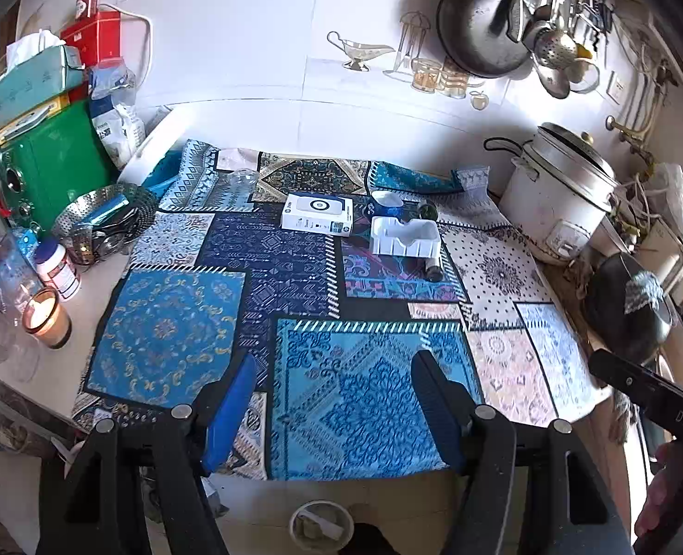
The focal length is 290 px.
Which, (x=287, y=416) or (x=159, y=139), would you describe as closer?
(x=287, y=416)

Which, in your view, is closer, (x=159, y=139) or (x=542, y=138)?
(x=159, y=139)

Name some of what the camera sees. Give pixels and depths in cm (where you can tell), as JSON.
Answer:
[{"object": "white box", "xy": [317, 214], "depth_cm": 44.3}, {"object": "lit candle", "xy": [46, 315]}, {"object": "big white rice cooker", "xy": [560, 202], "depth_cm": 42.0}, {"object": "white plastic tray", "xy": [404, 237], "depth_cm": 43.8}, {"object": "small round white bin", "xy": [322, 523], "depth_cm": 60.8}, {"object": "little dark bottle", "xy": [432, 267], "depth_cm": 41.2}]

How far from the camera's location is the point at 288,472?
8.88 inches

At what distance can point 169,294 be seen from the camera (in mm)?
329

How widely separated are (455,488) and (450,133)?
1.131 meters

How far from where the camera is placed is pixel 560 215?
43.0cm

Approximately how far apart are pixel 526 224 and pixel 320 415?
0.534 meters

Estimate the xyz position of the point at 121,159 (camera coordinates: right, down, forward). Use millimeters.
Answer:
(-370, -204, 347)

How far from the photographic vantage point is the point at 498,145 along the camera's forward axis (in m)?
0.558

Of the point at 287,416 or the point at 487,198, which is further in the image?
the point at 487,198

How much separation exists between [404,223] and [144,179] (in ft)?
1.567

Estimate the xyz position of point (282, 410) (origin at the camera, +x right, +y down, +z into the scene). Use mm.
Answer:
(-59, 134, 261)

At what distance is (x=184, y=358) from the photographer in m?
0.276

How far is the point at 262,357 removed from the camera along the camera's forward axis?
298mm

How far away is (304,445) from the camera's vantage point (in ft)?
0.790

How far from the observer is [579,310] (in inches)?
16.47

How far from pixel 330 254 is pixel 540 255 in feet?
1.475
